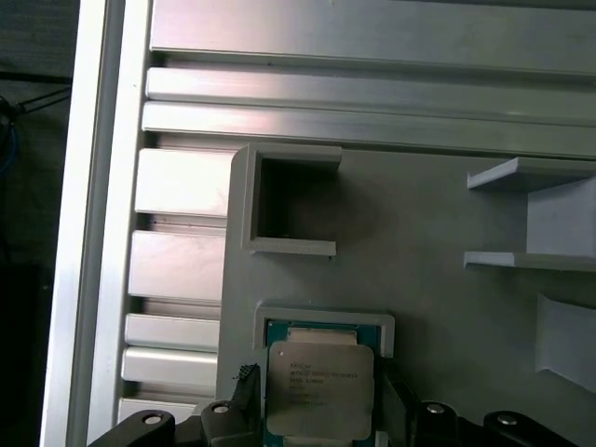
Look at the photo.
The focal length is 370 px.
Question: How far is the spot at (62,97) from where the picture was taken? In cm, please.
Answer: 97.5 centimetres

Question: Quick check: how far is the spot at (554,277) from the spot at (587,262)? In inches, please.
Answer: 1.7 inches

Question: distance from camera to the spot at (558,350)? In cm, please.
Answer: 15.2 centimetres

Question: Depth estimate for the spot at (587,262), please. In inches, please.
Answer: 4.9 inches

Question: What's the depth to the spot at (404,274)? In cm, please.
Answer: 16.5 centimetres

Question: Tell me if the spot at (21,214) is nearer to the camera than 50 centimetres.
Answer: No

